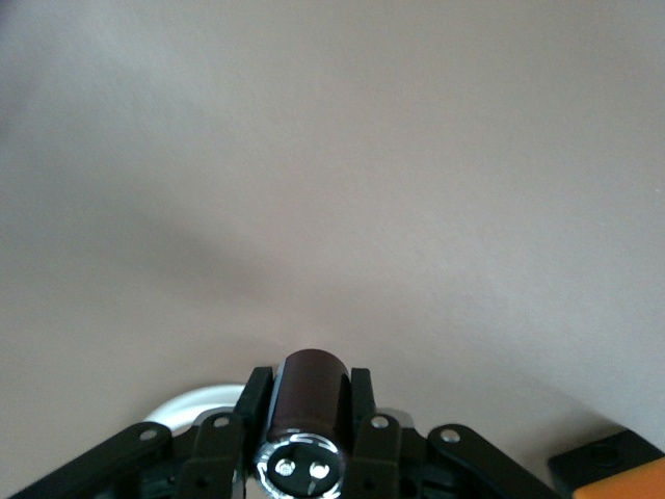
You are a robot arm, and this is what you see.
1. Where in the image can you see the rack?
I can't tell, because I don't see any rack.
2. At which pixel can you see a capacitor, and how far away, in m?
(308, 399), 0.130 m
